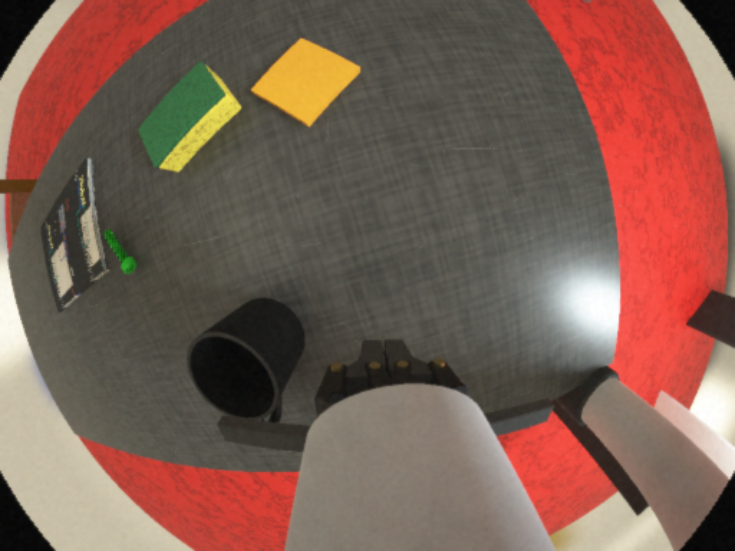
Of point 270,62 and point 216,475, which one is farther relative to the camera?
point 216,475

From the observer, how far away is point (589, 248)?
0.663 ft

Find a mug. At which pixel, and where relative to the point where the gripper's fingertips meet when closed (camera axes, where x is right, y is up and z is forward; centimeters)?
(239, 369), offset (-12.2, -4.3, 7.3)

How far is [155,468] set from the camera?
4.140 ft

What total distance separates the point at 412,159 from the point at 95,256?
38.9 cm

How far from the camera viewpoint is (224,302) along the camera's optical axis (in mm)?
216

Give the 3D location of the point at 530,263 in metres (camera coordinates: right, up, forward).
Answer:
(0.150, 0.011, 0.206)

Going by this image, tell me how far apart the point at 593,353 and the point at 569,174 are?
8.63 inches

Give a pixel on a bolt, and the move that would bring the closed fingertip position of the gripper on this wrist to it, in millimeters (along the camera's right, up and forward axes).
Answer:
(128, 263), offset (-264, 53, 67)

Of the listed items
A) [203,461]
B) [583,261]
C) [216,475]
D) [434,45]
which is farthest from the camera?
[216,475]

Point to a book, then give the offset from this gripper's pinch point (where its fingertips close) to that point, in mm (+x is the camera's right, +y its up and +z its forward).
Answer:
[85, 238], offset (-384, 89, 66)

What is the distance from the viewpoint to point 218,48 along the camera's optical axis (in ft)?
0.536

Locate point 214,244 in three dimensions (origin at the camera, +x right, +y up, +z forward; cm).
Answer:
(-13.8, 2.8, 20.5)

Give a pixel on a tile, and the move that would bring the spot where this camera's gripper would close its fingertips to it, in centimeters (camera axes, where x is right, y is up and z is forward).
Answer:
(306, 81), offset (-5.9, 20.2, 4.2)

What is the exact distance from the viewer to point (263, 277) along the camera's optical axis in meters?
0.211

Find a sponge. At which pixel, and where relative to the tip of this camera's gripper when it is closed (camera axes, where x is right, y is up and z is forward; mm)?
(187, 118), offset (-155, 168, 21)

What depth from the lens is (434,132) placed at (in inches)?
7.31

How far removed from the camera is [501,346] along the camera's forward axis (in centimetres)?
22.2

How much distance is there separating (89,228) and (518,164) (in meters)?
0.496

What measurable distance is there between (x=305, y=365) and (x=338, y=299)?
7.3cm

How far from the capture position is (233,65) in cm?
17.0

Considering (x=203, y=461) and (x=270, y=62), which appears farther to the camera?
(x=203, y=461)
